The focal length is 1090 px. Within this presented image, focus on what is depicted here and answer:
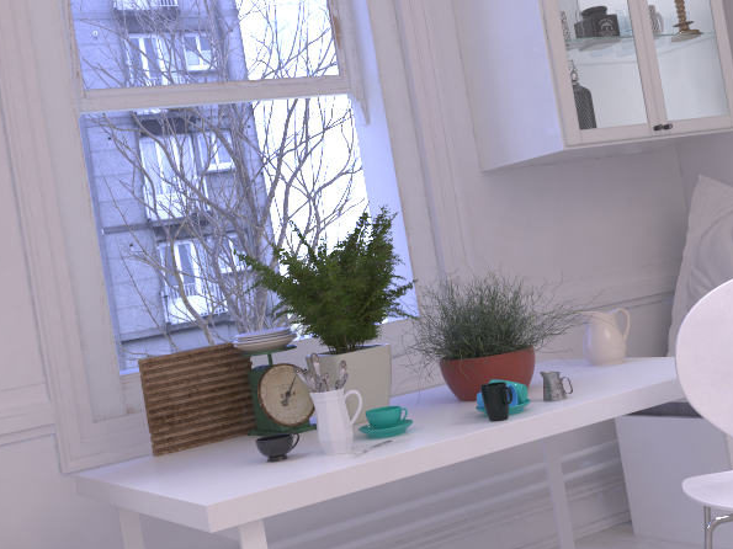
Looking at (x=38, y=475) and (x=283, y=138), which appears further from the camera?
(x=283, y=138)

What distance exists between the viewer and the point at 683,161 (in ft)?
13.6

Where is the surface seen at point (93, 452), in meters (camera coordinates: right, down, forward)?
(-0.72, 0.47, 2.83)

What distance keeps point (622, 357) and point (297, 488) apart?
1307 millimetres

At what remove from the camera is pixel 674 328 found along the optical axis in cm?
391

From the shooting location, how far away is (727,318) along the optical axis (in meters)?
2.39

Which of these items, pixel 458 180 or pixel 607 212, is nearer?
pixel 458 180

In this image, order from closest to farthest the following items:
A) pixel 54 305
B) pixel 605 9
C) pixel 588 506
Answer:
1. pixel 54 305
2. pixel 605 9
3. pixel 588 506

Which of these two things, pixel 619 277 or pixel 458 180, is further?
pixel 619 277

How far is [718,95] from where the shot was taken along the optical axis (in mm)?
3709

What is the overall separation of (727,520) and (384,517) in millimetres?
1363

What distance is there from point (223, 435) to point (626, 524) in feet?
5.37

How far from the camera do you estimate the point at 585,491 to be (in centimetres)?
375

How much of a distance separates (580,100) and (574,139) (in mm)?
129

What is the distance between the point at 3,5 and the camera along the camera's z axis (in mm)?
2796

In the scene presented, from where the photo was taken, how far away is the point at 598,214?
154 inches

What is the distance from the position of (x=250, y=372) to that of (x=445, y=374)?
484 mm

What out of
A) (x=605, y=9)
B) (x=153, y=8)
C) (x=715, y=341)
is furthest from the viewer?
(x=605, y=9)

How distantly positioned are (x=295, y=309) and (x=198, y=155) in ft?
14.3

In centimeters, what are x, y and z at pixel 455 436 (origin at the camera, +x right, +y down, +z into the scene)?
(18, 33, 224)

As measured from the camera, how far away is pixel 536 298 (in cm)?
371

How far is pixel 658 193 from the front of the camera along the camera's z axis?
4.09 m

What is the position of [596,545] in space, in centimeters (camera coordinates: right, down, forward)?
(72, 86, 352)
